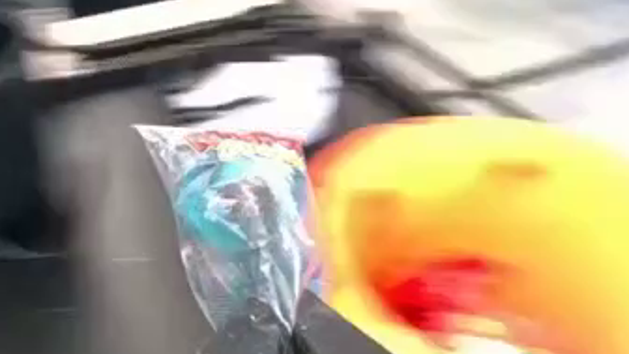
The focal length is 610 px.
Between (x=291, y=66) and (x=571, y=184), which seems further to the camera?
(x=291, y=66)

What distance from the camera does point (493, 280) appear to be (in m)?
0.364

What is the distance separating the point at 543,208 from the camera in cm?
34.2

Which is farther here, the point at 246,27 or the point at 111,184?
the point at 246,27

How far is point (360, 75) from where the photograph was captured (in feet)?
2.119

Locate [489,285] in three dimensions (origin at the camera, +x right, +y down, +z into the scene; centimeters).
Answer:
(9.9, 6.3, 36.5)

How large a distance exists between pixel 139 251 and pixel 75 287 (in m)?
0.054

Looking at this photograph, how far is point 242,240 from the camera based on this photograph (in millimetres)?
112

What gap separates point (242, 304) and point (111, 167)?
1.448 feet

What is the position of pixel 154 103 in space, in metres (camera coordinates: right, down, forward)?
(-0.161, -0.073, 0.597)

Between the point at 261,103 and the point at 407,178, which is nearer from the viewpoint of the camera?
the point at 407,178

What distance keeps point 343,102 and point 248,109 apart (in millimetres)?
123

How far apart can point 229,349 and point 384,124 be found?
0.518 meters

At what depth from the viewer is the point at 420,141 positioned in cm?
33.2

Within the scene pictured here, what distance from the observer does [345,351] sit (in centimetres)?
8.0

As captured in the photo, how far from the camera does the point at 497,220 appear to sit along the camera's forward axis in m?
0.356

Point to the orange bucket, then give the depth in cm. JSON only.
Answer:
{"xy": [538, 293], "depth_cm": 35.2}

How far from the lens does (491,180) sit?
0.347 metres
